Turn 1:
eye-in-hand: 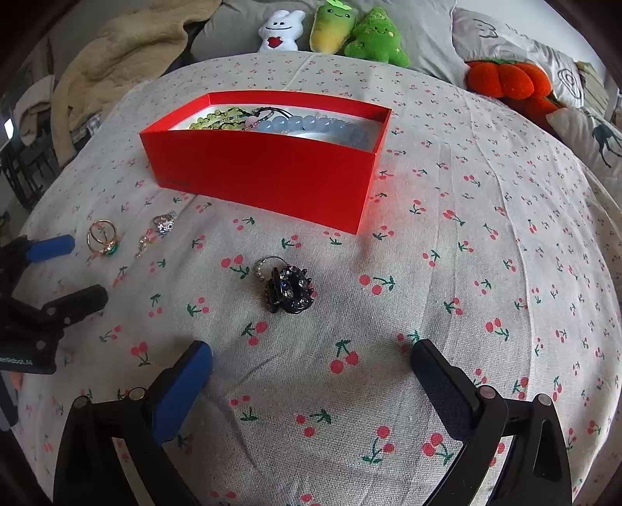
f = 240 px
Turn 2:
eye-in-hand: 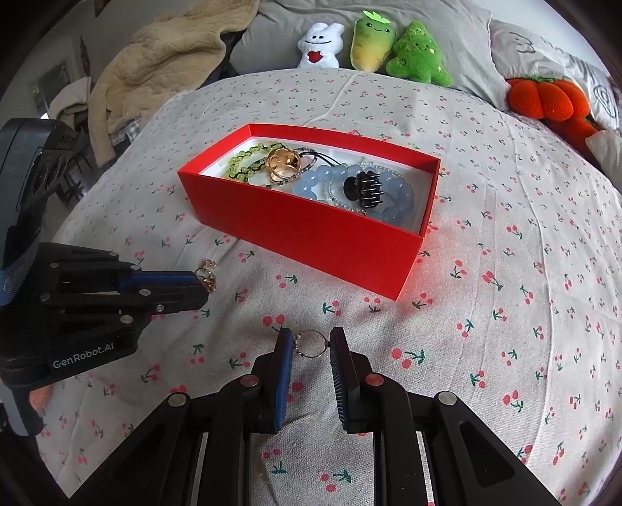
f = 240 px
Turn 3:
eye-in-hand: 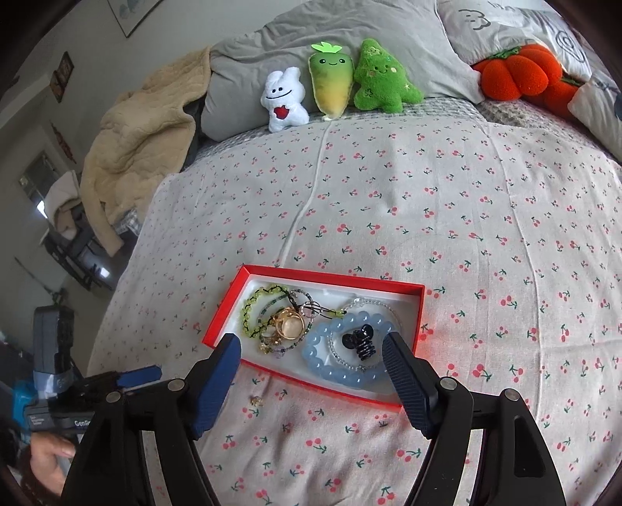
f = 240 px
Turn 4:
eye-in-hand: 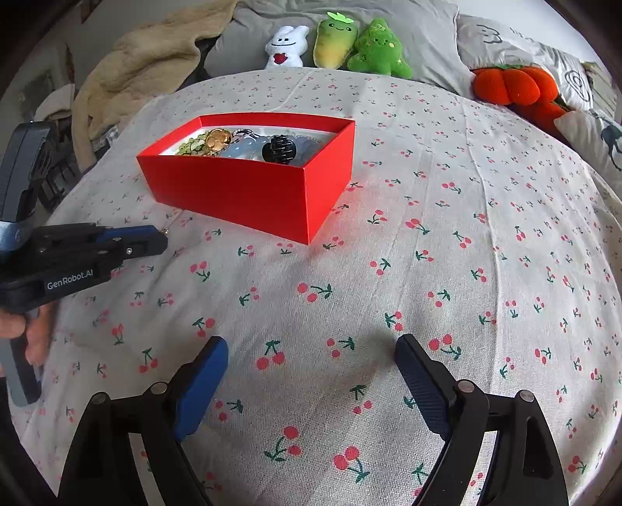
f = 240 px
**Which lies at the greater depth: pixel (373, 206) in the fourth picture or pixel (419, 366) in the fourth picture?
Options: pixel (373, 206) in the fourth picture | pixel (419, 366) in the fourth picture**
pixel (373, 206) in the fourth picture

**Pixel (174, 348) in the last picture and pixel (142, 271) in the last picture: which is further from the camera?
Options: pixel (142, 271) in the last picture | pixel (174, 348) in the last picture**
pixel (142, 271) in the last picture

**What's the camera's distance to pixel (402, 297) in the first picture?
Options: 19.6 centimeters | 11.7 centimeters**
11.7 centimeters

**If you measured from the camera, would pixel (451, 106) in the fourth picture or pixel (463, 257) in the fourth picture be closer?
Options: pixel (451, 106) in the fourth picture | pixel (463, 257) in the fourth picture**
pixel (463, 257) in the fourth picture

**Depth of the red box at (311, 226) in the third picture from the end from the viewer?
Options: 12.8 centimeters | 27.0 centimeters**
12.8 centimeters

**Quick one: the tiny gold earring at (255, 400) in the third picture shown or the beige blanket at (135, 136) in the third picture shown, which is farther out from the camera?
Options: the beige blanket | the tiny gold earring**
the beige blanket

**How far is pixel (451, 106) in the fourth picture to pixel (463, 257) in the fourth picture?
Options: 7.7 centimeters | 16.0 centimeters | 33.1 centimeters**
33.1 centimeters

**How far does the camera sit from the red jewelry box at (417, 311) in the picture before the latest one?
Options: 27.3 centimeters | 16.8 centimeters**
16.8 centimeters

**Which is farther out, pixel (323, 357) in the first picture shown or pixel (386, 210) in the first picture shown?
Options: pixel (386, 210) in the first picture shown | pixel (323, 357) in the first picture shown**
pixel (386, 210) in the first picture shown

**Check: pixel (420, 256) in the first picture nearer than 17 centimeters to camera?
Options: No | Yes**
Yes

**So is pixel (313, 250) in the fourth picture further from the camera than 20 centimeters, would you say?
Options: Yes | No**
No

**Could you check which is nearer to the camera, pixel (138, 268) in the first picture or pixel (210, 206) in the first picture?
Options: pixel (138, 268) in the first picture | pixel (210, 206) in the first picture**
pixel (138, 268) in the first picture

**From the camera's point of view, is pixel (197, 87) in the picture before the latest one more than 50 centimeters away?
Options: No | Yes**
Yes

